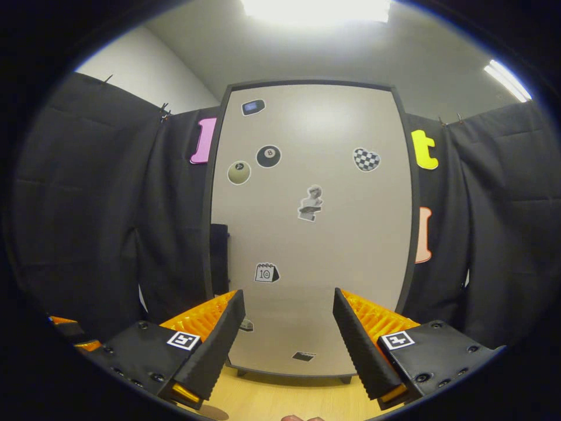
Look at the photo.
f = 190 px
**Report the point-to-point distance between the shut cabinet door near (311,234) and the calendar sticker near (266,273).**
~10.7 centimeters

**Report the point-to-point distance between the ball sticker near (268,156) and pixel (255,88).**
~19.4 centimeters

**Report the point-to-point distance between pixel (389,119) and the stickers near (310,203).**
~24.7 centimeters

**Report the point-to-point distance between pixel (159,310) and pixel (434,139).**
~193.7 centimeters

**Report the point-to-point distance between pixel (293,95) and pixel (212,214).**
~30.1 centimeters

**camera to the stickers near (310,203) distance pls**
~29.2 centimeters

**Is the ball sticker near (268,156) at a shallower depth than pixel (434,139)? True or false?**
true

